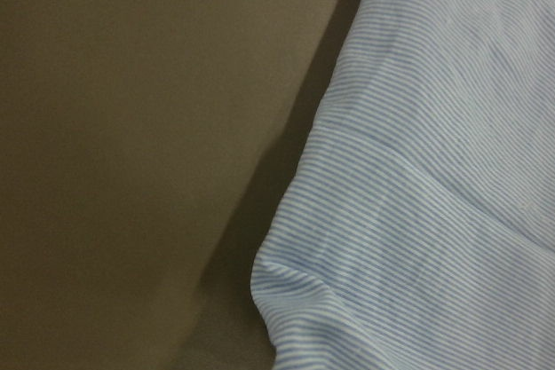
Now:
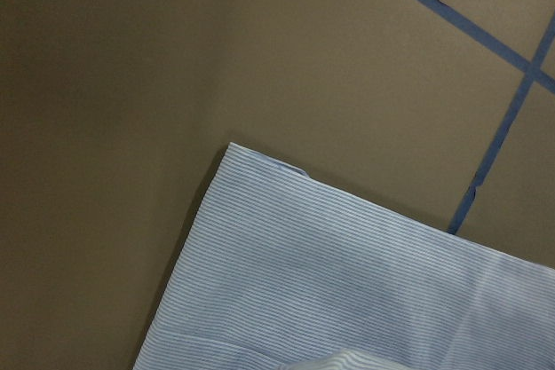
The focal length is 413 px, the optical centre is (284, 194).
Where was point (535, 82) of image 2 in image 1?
out of view
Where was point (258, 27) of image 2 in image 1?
out of view
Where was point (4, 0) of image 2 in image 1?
out of view
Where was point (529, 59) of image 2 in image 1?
out of view
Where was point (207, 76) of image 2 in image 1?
out of view
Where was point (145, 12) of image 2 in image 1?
out of view
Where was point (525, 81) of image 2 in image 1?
out of view
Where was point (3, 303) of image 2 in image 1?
out of view
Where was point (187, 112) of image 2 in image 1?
out of view
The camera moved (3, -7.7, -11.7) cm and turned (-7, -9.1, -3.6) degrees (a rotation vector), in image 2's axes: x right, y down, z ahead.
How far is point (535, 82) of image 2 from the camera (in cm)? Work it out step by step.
Same point in image 1: out of view, so can't triangulate
Estimated depth ~ 32.7 cm
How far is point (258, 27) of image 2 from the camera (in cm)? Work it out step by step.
Same point in image 1: out of view, so can't triangulate
Estimated depth ~ 28.0 cm
